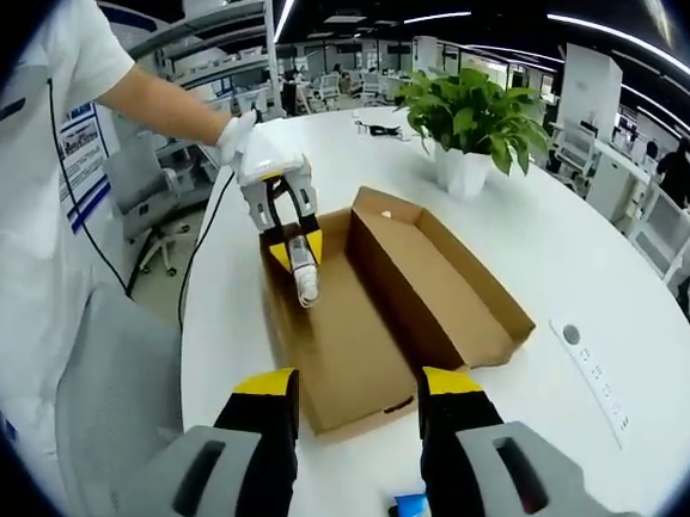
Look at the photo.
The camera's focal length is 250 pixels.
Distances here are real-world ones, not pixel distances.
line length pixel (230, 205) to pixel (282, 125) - 46 cm.
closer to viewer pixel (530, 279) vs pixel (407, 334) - Pixel (407, 334).
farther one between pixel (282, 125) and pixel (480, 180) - Pixel (480, 180).
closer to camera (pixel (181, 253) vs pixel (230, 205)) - Pixel (230, 205).
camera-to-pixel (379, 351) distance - 31 cm.
